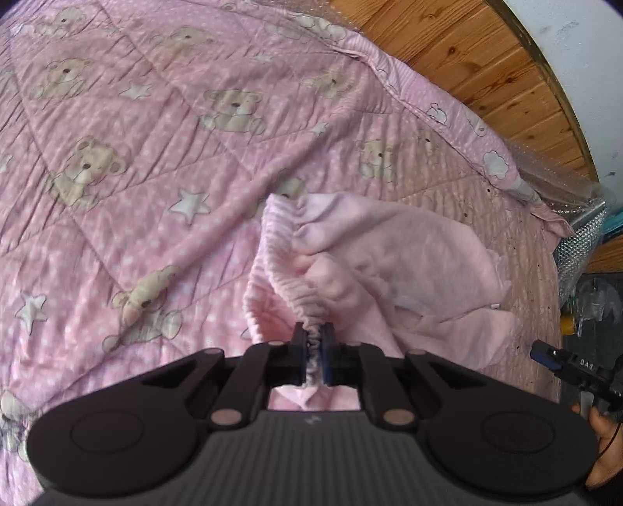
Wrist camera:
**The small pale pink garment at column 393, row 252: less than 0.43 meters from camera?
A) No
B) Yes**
B

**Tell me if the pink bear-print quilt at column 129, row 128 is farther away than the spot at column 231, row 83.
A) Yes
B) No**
B

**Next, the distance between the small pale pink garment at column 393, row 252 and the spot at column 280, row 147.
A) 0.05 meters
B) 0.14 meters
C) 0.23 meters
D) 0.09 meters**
B

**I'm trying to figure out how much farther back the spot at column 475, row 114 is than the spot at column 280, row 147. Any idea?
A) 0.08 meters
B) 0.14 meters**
B

